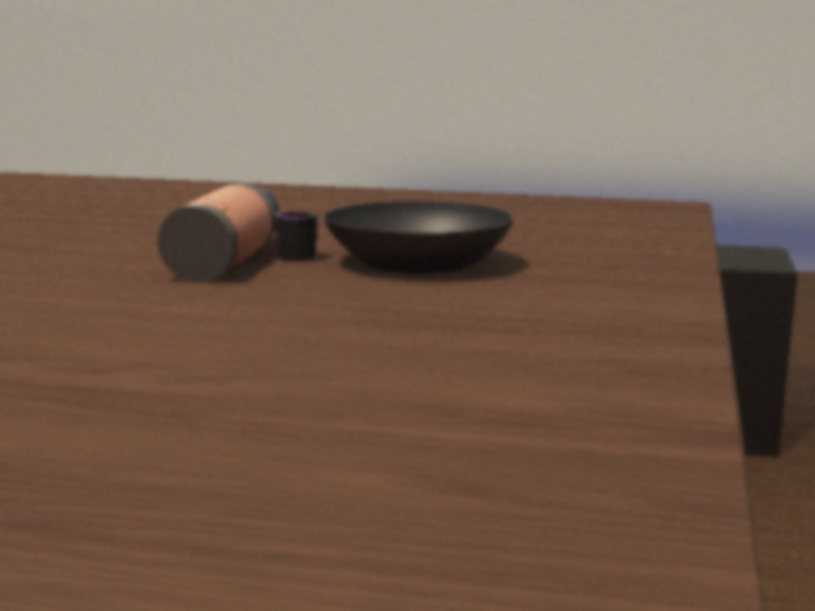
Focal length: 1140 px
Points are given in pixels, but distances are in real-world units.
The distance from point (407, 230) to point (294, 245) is 10.2 cm.
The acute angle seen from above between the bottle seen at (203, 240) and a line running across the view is 81 deg.
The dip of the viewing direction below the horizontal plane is 14 deg.
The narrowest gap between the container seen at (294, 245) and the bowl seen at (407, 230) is 0.8 cm.
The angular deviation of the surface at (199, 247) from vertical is 0 deg.
